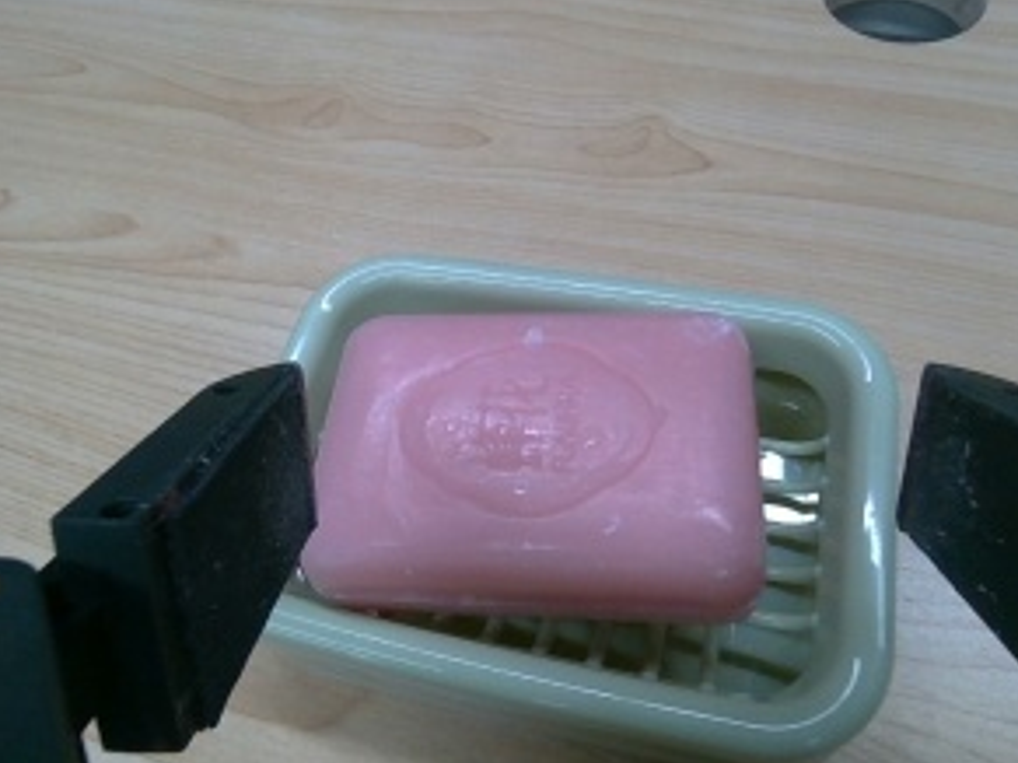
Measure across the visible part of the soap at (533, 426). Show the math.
Actual size ≈ 5.2 cm
Edge pixels: (533, 316), (533, 614)
Size in the image = 614 - 316 = 298 px
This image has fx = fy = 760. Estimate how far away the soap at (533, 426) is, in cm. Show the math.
Distance from the camera = focal length · actual size / size in the image = 760 · 5.2 / 298 = 13.3 cm
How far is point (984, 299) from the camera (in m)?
0.186
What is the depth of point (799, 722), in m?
0.114
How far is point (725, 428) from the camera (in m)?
0.127
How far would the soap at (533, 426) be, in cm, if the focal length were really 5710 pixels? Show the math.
Distance from the camera = focal length · actual size / size in the image = 5710 · 5.2 / 298 = 99.6 cm
